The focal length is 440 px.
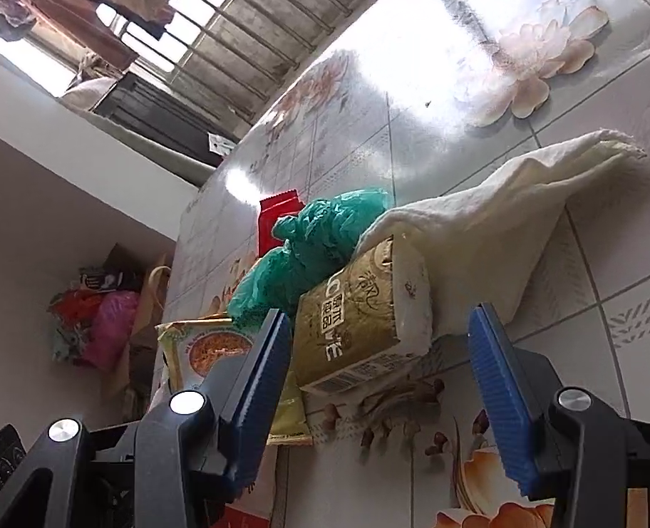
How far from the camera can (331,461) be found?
0.228 metres

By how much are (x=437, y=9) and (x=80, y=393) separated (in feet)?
5.593

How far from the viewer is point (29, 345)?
1384mm

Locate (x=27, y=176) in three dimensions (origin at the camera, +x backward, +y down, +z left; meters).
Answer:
(-1.190, -0.250, 0.995)

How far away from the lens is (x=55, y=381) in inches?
55.33

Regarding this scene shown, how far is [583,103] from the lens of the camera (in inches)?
7.13

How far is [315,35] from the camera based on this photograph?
7.529 feet

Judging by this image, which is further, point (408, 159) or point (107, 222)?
point (107, 222)

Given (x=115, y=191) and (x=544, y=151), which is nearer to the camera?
(x=544, y=151)

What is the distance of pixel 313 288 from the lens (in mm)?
238

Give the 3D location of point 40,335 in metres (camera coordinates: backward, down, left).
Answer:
(-1.432, 0.305, 1.108)

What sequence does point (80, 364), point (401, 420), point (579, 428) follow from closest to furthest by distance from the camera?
1. point (579, 428)
2. point (401, 420)
3. point (80, 364)

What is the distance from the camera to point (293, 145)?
464mm

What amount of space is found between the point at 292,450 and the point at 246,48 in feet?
8.372

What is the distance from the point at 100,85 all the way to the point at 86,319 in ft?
4.613

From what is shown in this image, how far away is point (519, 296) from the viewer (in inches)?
6.80

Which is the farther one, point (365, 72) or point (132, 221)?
point (132, 221)

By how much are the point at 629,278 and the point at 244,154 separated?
54.4 centimetres

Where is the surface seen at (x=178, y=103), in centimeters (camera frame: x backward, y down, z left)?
(-190.5, -73.5, 71.2)

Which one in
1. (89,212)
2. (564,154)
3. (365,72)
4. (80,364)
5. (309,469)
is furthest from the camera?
(80,364)

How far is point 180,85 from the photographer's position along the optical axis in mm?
2543

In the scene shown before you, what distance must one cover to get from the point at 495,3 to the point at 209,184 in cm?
52.6

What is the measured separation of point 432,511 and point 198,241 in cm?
51.3
